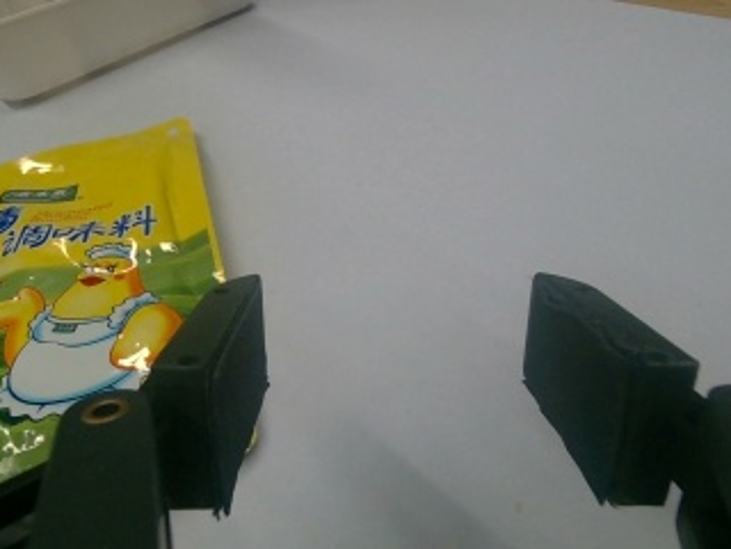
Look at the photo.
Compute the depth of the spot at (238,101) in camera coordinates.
29.9 centimeters
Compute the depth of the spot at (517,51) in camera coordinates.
30.7 centimeters
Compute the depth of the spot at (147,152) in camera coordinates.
24.6 centimeters
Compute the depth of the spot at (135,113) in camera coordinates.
30.1 centimeters
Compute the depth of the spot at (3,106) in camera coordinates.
32.5 centimeters
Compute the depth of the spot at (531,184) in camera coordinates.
21.9 centimeters
